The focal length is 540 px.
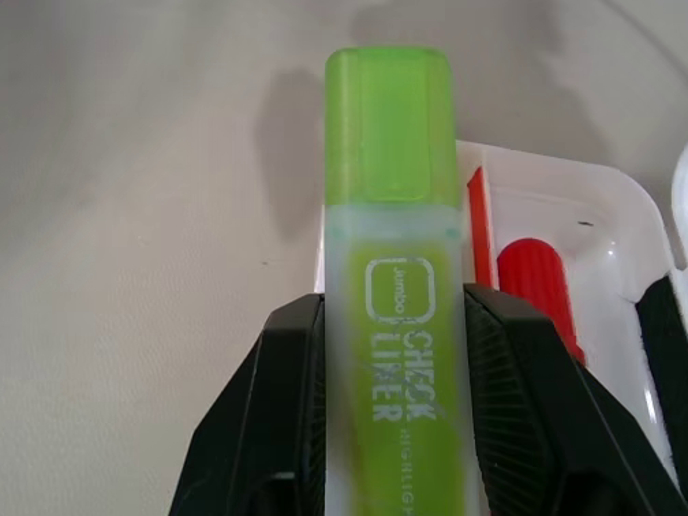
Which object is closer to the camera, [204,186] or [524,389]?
[524,389]

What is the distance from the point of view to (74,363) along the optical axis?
0.13 m

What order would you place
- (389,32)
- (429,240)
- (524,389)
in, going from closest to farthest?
1. (524,389)
2. (429,240)
3. (389,32)

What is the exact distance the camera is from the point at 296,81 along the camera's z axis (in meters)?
0.18

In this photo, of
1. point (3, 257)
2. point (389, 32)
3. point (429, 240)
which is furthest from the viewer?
point (389, 32)

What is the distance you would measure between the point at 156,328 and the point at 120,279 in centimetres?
1.7

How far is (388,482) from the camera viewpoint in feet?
0.26

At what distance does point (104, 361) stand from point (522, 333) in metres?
0.10

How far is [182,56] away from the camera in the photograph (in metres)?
0.18

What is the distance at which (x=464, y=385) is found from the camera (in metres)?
0.09

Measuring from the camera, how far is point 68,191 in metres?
0.15

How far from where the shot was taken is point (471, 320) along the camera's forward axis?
8.7 cm

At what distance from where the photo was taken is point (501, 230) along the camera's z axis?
157 mm

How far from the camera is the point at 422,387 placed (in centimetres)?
8.4

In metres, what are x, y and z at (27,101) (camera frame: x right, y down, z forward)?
(-0.096, -0.047, 0.164)

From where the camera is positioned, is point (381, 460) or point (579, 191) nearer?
point (381, 460)

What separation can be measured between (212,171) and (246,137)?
0.02 meters

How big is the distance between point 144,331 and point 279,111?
0.272 feet

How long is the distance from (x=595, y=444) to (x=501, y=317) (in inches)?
0.90

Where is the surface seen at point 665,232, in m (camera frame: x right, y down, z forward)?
(0.089, -0.007, 0.148)

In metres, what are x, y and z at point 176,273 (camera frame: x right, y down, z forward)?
(-0.044, 0.004, 0.142)

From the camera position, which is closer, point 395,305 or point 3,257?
point 395,305
